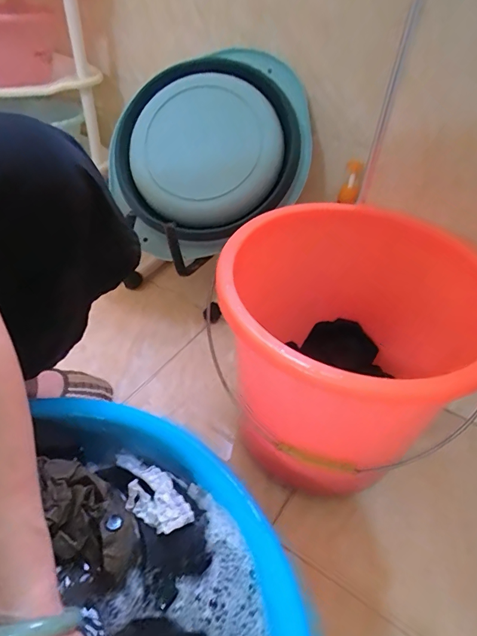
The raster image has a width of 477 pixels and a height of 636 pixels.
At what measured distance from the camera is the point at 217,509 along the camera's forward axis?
1.357 ft

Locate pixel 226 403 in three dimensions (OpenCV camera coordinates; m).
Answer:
(-0.018, 0.134, 0.652)

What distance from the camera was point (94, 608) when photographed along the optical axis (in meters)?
0.354

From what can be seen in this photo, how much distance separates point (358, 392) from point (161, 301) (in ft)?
1.972

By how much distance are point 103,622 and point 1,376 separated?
227mm

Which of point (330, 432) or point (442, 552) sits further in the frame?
point (442, 552)

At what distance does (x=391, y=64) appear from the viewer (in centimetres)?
56.4

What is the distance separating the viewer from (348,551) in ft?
1.749

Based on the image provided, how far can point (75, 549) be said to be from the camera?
374 millimetres

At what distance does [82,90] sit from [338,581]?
3.477 feet

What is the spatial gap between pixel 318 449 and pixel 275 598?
147mm

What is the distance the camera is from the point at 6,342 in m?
0.303

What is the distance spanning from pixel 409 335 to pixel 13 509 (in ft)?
1.706

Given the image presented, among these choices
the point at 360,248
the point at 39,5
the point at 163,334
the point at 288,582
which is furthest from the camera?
the point at 39,5

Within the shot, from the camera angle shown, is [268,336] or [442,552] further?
[442,552]

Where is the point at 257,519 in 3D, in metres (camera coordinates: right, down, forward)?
(0.018, 0.189, 0.392)

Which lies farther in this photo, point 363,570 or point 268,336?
point 363,570

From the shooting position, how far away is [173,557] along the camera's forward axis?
1.199 feet

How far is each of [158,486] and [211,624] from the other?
0.398 feet

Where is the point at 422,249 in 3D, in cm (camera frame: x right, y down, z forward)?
(23.5, -8.7, 53.5)

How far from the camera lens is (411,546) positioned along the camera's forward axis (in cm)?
52.9

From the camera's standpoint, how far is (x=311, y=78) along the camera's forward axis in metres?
0.781

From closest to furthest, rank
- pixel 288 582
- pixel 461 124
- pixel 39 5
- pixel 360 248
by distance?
pixel 288 582, pixel 461 124, pixel 360 248, pixel 39 5
